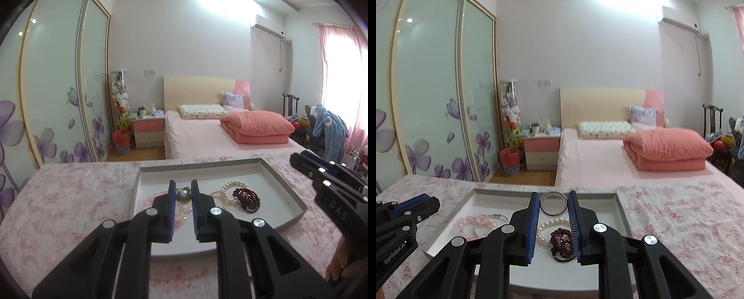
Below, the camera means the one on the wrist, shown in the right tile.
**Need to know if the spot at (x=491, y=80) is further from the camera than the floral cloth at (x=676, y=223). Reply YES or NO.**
YES

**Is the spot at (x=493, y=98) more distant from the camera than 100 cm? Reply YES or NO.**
YES

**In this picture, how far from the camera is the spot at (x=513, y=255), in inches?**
About 2.4 in

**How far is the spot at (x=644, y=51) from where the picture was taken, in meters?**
About 1.876 m

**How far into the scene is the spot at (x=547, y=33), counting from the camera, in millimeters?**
About 1893 mm

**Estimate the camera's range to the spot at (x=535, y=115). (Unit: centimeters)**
About 226.9 cm

